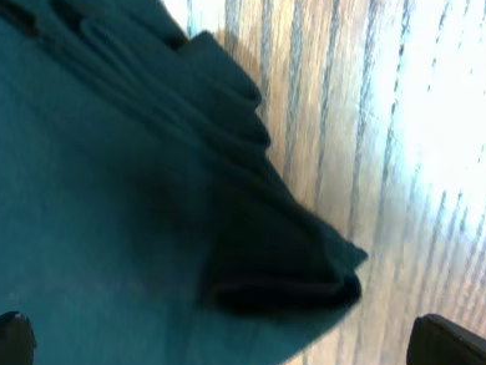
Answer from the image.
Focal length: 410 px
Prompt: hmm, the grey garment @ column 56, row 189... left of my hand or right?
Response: Easy: left.

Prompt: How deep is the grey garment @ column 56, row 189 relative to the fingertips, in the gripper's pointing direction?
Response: 5.2 cm from the fingertips.

